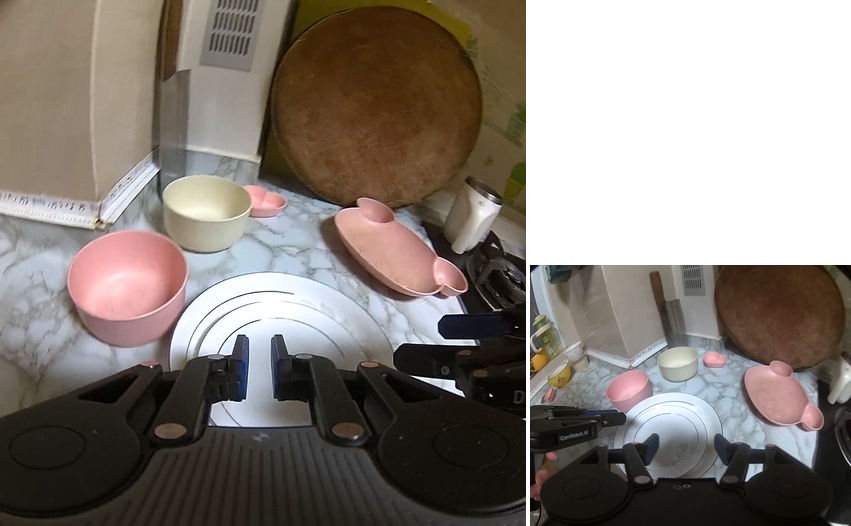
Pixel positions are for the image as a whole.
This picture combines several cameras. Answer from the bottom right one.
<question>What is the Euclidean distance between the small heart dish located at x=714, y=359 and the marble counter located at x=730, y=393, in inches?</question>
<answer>6.2 in.</answer>
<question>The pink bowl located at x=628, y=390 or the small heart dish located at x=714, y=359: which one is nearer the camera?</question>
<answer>The pink bowl.</answer>
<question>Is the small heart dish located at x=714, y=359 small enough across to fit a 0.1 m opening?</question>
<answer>Yes.</answer>
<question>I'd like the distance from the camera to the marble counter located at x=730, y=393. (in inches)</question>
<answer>14.2 in.</answer>
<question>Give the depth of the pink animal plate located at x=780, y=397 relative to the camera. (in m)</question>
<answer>0.327 m.</answer>
